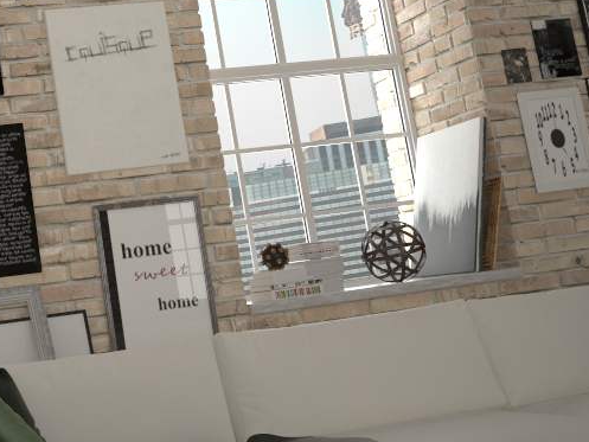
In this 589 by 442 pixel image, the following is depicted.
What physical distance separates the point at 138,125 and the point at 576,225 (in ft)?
7.60

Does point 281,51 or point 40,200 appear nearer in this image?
point 40,200

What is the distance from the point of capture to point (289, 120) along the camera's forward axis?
596 centimetres

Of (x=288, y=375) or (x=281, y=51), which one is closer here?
(x=288, y=375)

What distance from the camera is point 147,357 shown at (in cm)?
346

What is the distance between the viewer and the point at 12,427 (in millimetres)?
2791

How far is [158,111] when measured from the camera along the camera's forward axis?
193 inches

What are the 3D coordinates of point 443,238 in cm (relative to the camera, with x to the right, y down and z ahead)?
(74, 8, 580)

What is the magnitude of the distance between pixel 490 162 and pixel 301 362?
7.89 ft

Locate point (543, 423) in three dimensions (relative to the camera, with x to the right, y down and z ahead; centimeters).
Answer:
(67, 56, 326)

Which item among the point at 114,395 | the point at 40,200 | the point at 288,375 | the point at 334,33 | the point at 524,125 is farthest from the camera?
the point at 334,33

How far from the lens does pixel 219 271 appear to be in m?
4.96

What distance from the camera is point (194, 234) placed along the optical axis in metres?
4.92

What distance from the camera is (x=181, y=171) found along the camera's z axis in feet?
16.2

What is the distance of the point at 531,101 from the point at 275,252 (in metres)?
1.57

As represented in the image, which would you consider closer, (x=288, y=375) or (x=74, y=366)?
(x=74, y=366)

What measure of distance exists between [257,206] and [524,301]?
206 cm

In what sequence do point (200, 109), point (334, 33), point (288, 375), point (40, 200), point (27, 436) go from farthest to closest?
point (334, 33), point (200, 109), point (40, 200), point (288, 375), point (27, 436)

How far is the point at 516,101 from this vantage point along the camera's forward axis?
574cm

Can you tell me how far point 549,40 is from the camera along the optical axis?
5.84 metres

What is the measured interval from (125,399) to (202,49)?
7.20ft

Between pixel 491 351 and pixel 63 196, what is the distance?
191 cm

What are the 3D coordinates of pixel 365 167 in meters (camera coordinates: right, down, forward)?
(0.38, -0.30, 6.14)
